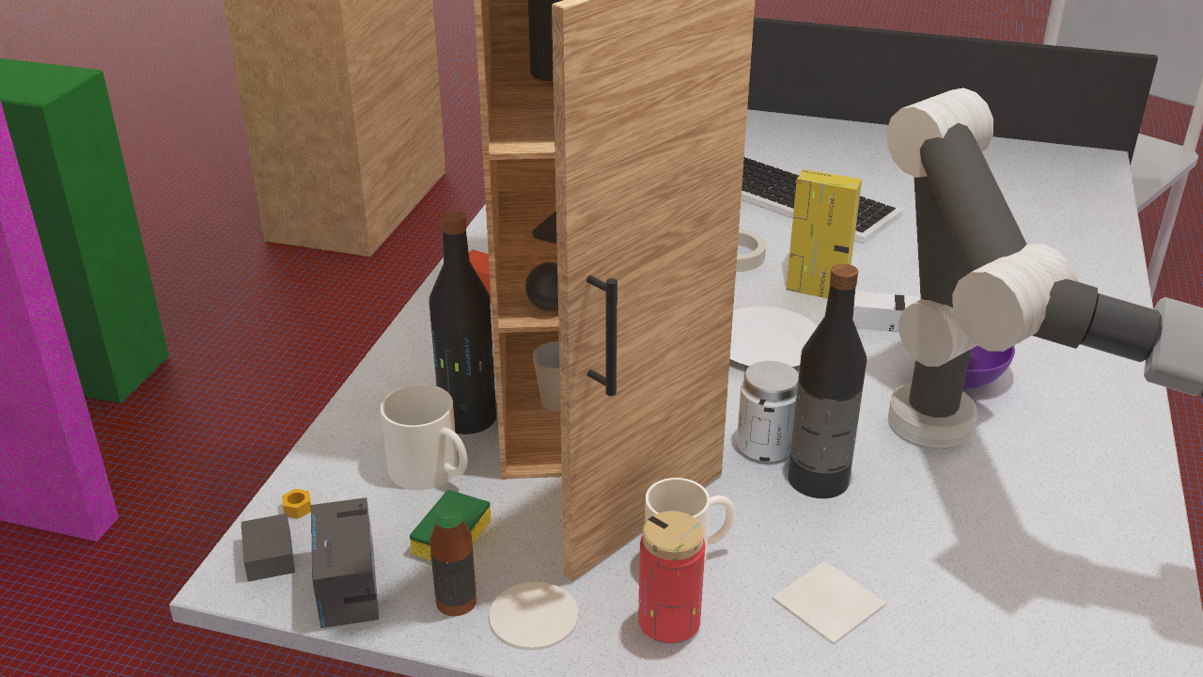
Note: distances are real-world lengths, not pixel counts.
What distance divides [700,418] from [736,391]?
0.834 ft

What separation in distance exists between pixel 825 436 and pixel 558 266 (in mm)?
457

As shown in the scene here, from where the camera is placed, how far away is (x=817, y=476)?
58.94 inches

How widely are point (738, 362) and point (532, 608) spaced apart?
53.3 cm

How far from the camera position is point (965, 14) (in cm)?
509.5

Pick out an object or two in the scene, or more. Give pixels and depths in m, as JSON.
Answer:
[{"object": "bottle", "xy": [452, 560], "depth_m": 1.307}, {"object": "box", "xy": [821, 229], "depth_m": 1.847}]

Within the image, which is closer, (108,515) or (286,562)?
(286,562)

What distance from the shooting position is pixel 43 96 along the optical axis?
248.0 centimetres

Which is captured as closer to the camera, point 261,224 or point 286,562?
point 286,562

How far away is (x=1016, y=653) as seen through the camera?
130.8 centimetres

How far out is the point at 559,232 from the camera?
1.155m

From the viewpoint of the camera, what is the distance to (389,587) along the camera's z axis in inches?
54.67

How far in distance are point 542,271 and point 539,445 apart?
0.274m

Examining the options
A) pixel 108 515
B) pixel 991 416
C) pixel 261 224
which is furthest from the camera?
pixel 261 224

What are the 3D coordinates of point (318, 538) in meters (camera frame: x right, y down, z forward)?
(-0.309, 0.218, 1.348)

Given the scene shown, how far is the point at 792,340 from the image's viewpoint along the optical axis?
1.799 metres

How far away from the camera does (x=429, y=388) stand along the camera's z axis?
1.545 metres

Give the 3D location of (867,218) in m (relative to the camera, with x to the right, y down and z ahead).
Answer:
(0.448, -0.202, 2.091)
